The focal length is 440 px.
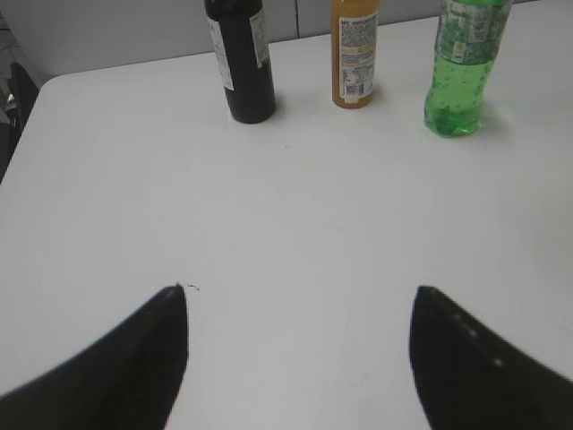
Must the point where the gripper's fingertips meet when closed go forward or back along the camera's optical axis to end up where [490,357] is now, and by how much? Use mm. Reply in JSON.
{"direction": "back", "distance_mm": 37}

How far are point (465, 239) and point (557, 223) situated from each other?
0.086 m

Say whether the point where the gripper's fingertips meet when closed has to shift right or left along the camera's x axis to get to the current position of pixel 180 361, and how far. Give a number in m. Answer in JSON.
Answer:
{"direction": "left", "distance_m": 0.030}

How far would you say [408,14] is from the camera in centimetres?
66.2

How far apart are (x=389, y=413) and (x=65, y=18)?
62.0cm

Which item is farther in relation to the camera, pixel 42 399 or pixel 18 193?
pixel 18 193

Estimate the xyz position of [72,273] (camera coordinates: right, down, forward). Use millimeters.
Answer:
(-207, 68, 424)

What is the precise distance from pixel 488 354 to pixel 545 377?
1.0 cm

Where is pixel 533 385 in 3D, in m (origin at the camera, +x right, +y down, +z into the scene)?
(0.040, 0.030, 0.074)

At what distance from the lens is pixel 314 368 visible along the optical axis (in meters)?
0.348

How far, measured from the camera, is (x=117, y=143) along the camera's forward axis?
0.550 m

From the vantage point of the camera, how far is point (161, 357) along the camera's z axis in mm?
99

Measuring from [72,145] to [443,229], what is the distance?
0.448 meters

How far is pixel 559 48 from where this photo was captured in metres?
0.600

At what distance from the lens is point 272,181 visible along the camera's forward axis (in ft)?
1.597

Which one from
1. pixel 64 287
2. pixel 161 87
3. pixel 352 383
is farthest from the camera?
pixel 161 87

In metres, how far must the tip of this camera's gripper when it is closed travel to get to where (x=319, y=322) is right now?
0.264

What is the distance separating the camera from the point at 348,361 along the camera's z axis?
0.350 metres

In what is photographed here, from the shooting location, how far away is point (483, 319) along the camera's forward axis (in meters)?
0.360

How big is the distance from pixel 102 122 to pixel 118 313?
29.2 cm

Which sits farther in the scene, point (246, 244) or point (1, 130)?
point (1, 130)

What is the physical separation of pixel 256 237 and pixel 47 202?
0.798 feet

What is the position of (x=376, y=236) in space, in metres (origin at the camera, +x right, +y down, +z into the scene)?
(0.084, 0.033, 0.426)

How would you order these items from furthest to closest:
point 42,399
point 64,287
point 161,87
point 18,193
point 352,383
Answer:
point 161,87 → point 18,193 → point 64,287 → point 352,383 → point 42,399

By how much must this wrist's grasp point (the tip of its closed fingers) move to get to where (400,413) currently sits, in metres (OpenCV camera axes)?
(0.079, 0.121, 0.202)

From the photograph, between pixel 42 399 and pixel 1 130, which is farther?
pixel 1 130

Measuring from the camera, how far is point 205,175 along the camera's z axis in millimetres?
502
